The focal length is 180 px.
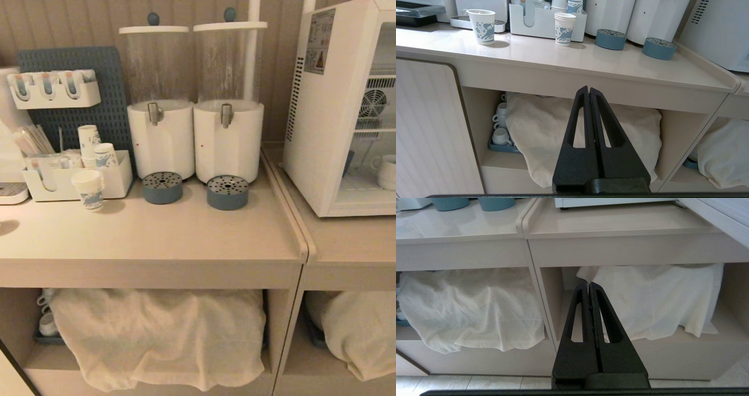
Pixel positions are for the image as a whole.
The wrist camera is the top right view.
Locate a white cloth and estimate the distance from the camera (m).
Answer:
(551, 129), 0.783 m

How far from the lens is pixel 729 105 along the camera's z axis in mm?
580

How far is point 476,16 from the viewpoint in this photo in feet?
1.665

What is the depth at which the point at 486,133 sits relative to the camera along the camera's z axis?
2.538 ft

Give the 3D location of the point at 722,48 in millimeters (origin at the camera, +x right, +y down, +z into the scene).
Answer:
(562, -191, 676)

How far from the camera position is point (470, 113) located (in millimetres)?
616

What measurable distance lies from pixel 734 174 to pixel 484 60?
3.760 feet

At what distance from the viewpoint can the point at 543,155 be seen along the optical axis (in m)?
0.793

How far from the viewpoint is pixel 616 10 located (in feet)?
2.403

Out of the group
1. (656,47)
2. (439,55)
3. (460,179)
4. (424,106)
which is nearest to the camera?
(439,55)

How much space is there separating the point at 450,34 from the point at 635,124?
0.779 m

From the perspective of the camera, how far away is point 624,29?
79.1 cm

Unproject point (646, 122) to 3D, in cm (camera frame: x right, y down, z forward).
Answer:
(33.5, 10.4, 82.8)

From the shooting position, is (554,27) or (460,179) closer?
(554,27)

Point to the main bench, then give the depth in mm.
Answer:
[567, 68], 508 mm

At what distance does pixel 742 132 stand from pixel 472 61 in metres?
1.079

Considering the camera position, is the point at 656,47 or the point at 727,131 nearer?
the point at 656,47

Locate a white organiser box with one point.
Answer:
[542, 25]

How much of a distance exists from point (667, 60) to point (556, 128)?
0.520 meters

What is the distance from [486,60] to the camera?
496 millimetres
